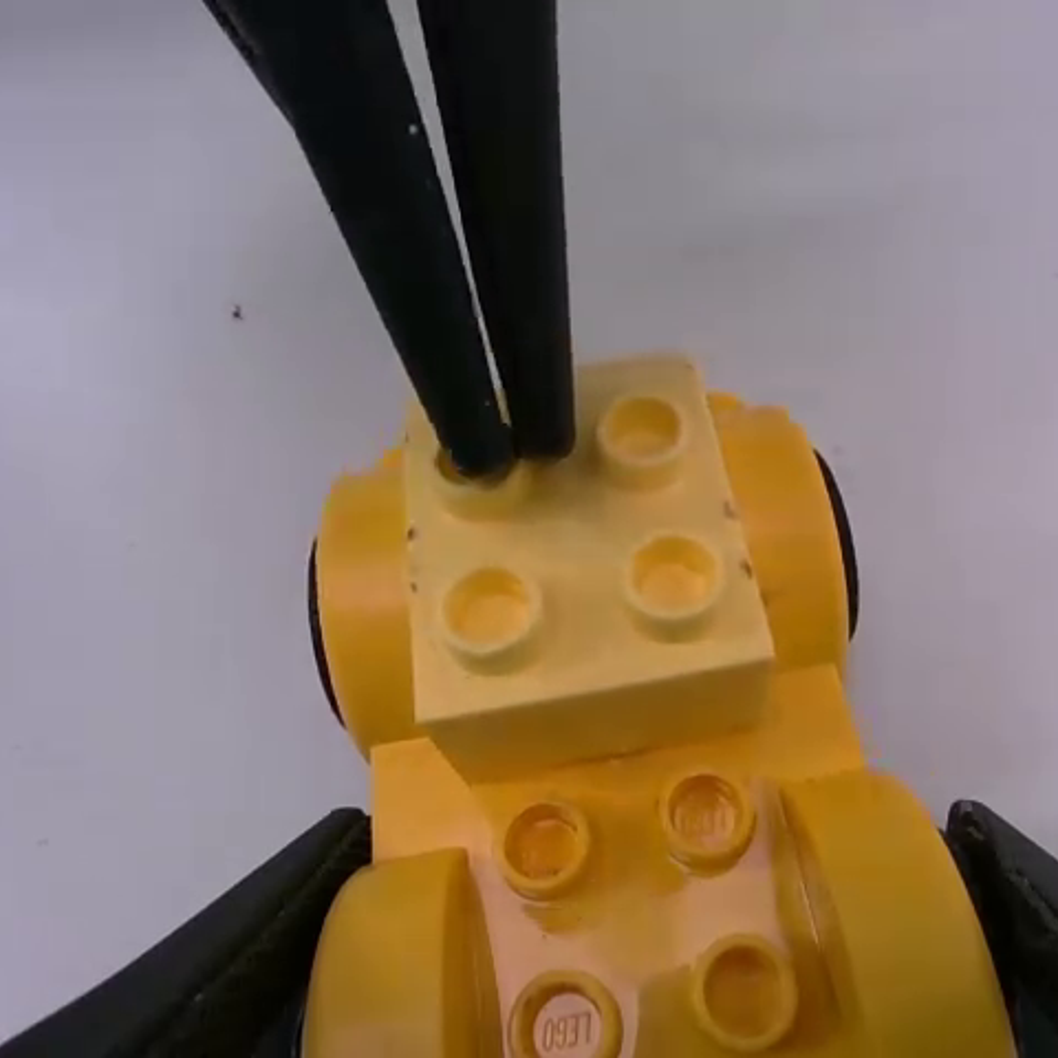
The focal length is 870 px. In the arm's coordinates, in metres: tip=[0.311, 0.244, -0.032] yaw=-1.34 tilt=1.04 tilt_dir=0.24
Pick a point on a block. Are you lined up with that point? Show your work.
Block: at (587, 607)
Spot straight below the gripper: (656, 856)
Gap right in the image ≈ -0.005 m
Gap up in the image ≈ 0.014 m
Image right, in the arm's axes = (cos(yaw), sin(yaw)) = (cos(-1.34), sin(-1.34)) = (0.229, -0.973)
Image up, in the arm's axes = (-sin(yaw), cos(yaw)) = (0.973, 0.229)
Move = gap right · image right + gap up · image up = -0.005 · (0.229, -0.973) + 0.014 · (0.973, 0.229) = (0.012, 0.008) m
Goal = tip + move = (0.311, 0.244) + (0.012, 0.008) = (0.323, 0.252) m
Length of the move = √(0.012² + 0.008²) = 0.014 m
Lined up (within 0.02 m)? 0.014 < 0.02, so yes
